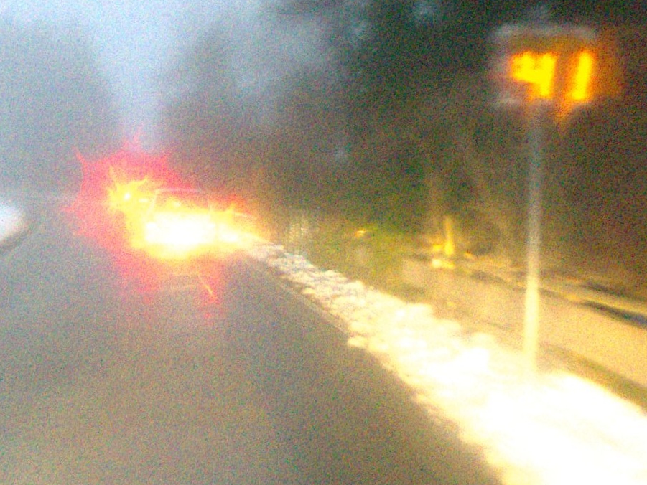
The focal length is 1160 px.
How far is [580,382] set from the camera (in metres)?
8.67

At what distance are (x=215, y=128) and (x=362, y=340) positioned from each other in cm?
2868

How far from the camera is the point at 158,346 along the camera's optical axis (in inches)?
439

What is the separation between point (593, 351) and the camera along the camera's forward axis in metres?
9.02

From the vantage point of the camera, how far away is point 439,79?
11939 mm

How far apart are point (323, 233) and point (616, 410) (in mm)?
14784

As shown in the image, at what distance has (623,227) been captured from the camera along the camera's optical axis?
8.46 metres

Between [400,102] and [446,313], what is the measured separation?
2450mm

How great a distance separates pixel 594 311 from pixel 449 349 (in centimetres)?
204

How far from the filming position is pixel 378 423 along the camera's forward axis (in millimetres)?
7690

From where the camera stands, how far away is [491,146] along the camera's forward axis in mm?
11496

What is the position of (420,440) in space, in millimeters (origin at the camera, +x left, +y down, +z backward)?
(-613, 1195, -7475)

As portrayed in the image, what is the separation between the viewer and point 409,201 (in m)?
15.6

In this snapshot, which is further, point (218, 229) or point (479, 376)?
point (218, 229)

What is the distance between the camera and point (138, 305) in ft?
48.5

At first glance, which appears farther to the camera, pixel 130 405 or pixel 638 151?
pixel 130 405

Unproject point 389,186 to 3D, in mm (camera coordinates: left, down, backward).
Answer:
(-885, -728, -15729)

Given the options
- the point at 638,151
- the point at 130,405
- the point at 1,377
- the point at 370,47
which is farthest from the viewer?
the point at 370,47

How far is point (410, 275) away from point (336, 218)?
5826 millimetres

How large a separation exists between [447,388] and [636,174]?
2.20 meters

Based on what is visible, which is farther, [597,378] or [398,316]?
[398,316]

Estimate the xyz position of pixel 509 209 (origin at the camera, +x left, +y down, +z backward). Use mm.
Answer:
(-1787, -302, -11255)

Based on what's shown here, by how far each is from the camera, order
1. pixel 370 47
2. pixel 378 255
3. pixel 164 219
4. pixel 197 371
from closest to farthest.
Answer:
1. pixel 197 371
2. pixel 370 47
3. pixel 378 255
4. pixel 164 219
